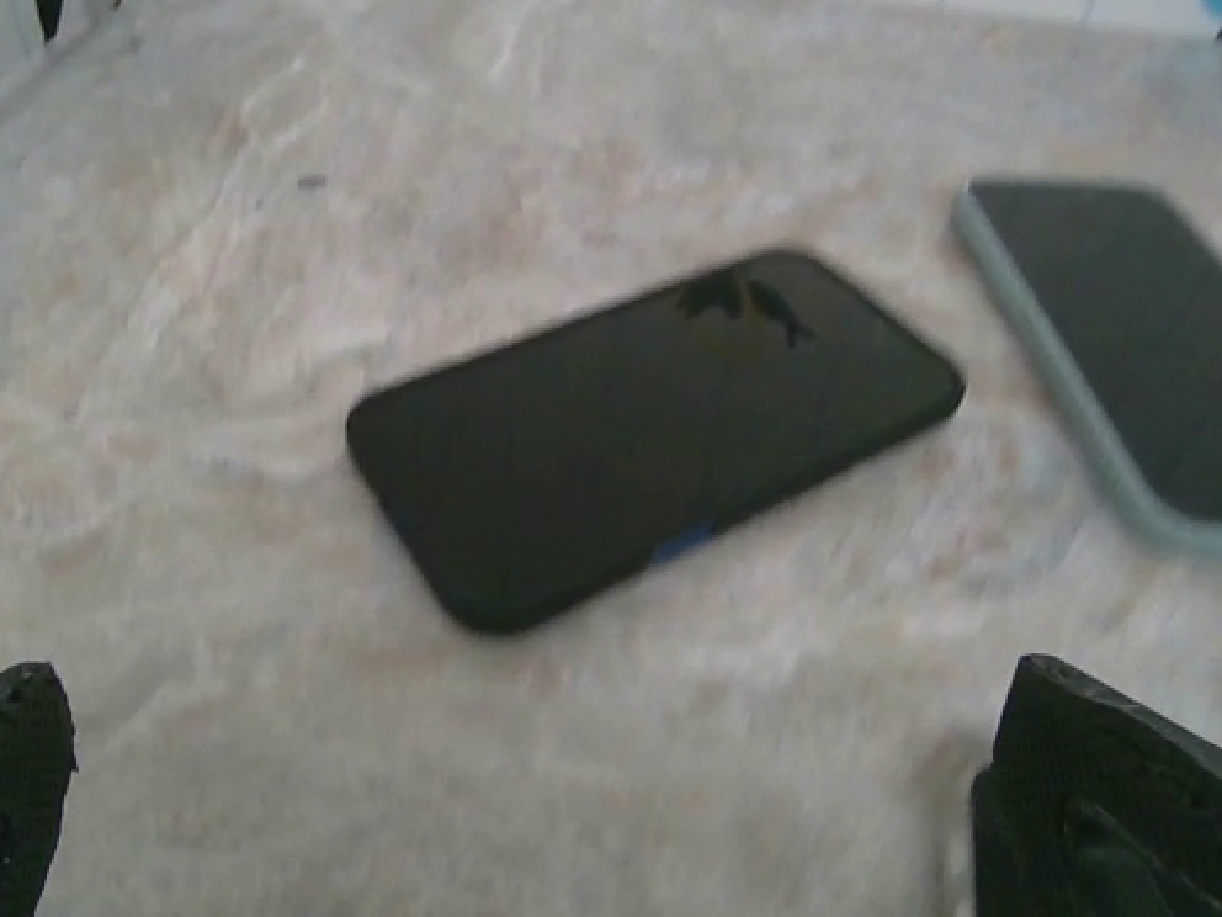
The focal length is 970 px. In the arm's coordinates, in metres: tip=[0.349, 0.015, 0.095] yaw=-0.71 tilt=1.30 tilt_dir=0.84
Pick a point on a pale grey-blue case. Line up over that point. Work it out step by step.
Pale grey-blue case: at (1164, 341)
Going straight down, the gripper lands: below the image
Gap right in the image ≈ 0.183 m
Gap up in the image ≈ 0.155 m
Image right, in the arm's axes = (cos(yaw), sin(yaw)) = (cos(-0.71), sin(-0.71)) = (0.758, -0.652)
Image up, in the arm's axes = (-sin(yaw), cos(yaw)) = (0.652, 0.758)
Move = gap right × image right + gap up × image up = 0.183 × (0.758, -0.652) + 0.155 × (0.652, 0.758) = (0.240, -0.002) m
Goal = tip + move = (0.349, 0.015) + (0.240, -0.002) = (0.589, 0.013) m
Distance to move = √(0.240² + (-0.002)²) = 0.240 m
Lined up before the move (within 0.02 m)? 0.240 ≥ 0.02, so no
